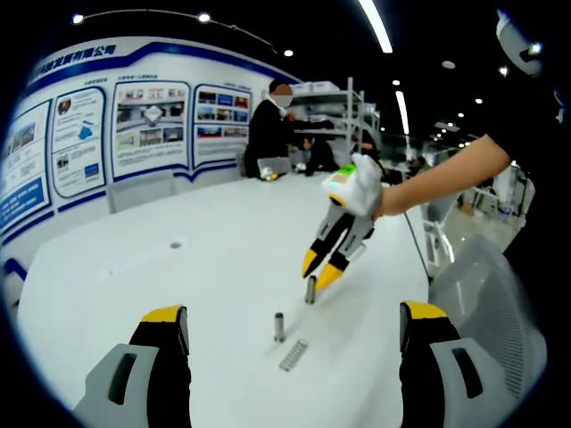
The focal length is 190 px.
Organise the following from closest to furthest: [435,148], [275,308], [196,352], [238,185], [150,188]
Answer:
1. [196,352]
2. [275,308]
3. [150,188]
4. [238,185]
5. [435,148]

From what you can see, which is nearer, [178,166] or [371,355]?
[371,355]

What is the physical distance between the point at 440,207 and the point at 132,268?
149.9 centimetres

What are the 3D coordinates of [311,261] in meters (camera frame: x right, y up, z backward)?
(0.034, -0.068, -0.291)

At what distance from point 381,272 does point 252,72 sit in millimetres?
3084

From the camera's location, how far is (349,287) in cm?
34.4

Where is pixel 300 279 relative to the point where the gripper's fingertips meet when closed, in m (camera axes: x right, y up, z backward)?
(0.016, -0.065, -0.250)

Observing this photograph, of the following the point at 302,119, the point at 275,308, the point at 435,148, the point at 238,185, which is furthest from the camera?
the point at 435,148

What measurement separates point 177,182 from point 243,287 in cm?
211.4

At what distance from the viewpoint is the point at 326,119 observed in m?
2.277

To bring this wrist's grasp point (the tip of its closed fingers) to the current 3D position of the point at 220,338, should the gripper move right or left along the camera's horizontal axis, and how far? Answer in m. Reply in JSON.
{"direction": "left", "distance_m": 0.106}

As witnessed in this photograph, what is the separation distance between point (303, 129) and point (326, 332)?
2.599 metres

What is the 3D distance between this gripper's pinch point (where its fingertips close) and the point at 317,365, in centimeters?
16.0

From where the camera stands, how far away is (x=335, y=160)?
2.291 meters

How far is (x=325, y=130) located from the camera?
2.219 m

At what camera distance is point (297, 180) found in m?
1.363

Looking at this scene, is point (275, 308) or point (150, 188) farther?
point (150, 188)

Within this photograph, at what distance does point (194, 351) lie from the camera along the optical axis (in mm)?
192

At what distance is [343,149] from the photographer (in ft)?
7.422

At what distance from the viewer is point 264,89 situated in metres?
2.520

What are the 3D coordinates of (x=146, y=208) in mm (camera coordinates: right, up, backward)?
(-695, 49, -723)

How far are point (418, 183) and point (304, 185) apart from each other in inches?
38.97

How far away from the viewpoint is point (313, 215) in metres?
0.705

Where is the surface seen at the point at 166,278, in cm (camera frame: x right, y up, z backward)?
(-26.4, -12.9, -32.6)

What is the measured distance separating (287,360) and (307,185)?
43.47 inches

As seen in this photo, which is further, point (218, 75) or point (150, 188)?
point (218, 75)

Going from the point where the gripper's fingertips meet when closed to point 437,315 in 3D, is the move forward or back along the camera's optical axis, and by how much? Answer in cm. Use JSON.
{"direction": "back", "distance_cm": 4.7}
